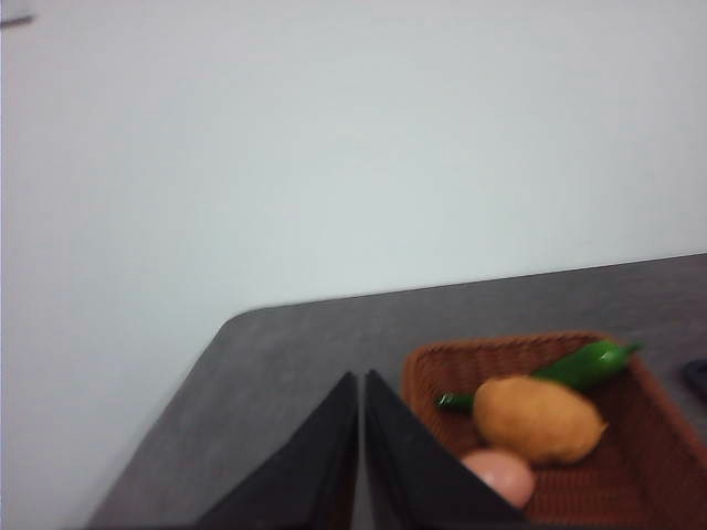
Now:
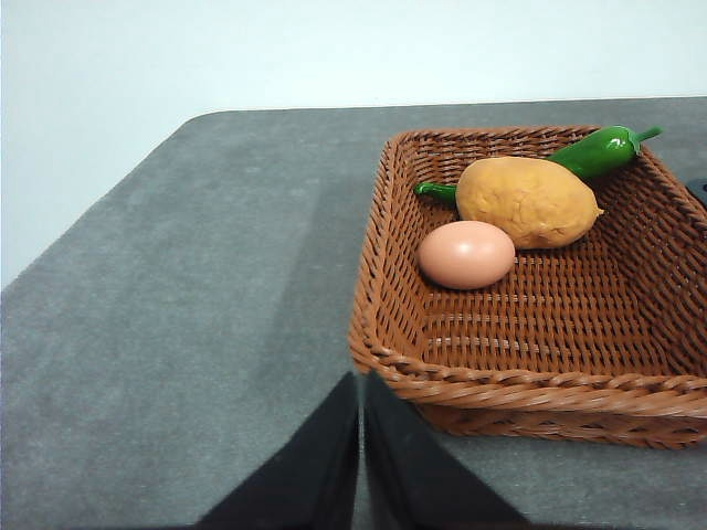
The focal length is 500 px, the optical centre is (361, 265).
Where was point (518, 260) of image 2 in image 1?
[538, 475]
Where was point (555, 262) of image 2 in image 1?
[572, 474]
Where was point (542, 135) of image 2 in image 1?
[542, 342]
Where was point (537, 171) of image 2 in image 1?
[541, 395]
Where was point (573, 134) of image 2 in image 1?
[569, 340]
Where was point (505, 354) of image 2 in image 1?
out of view
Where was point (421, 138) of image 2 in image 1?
[436, 351]
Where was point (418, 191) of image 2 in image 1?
[439, 404]
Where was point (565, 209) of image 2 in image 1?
[571, 432]
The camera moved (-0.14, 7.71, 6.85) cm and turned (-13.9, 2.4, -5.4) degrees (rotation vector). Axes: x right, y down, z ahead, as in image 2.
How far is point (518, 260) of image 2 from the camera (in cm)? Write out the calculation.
Match in image 1: (538, 475)
Lens distortion: small
Corrected for the turn = (538, 475) rotated by (13.9, -2.4, 5.4) degrees = (490, 355)
Shift in y = 355 - 260 = 95 px
Pixels from centre = 355 - 265 = 90 px
Depth = (focal length × move down - pixels from centre × move ahead) / shift = (500 × 7.71 - 90 × 6.85) / 95 = (3855 - 616.5) / 95 = 3238.5 / 95 = 34.1 cm
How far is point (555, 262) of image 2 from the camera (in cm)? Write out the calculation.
Match in image 1: (572, 474)
Lens distortion: small
Corrected for the turn = (572, 474) rotated by (13.9, -2.4, 5.4) degrees = (521, 356)
Shift in y = 356 - 262 = 94 px
Pixels from centre = 356 - 265 = 91 px
Depth = (focal length × move down - pixels from centre × move ahead) / shift = (500 × 7.71 - 91 × 6.85) / 94 = (3855 - 623.35) / 94 = 3231.65 / 94 = 34.4 cm
